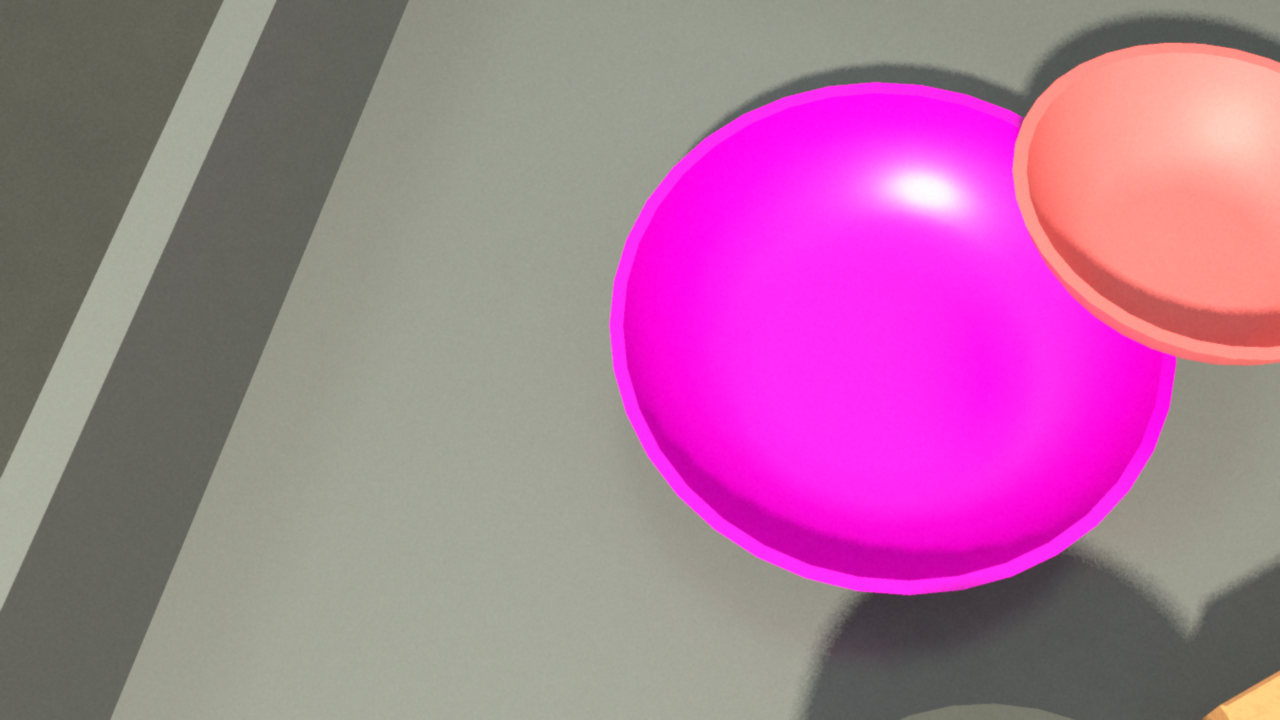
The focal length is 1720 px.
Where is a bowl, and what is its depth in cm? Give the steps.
Position in the image: (874, 347)
Opposite edges: (731, 122), (1017, 573)
Size in pixels = √((1017 - 731)² + (573 - 122)²) = 534 px
Actual size ≈ 12.3 cm
Distance = focal length · actual size / size in pixels = 1720 · 12.3 / 534 = 39.6 cm
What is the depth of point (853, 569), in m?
0.37
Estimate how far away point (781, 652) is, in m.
0.38
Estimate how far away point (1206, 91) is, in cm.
38.8
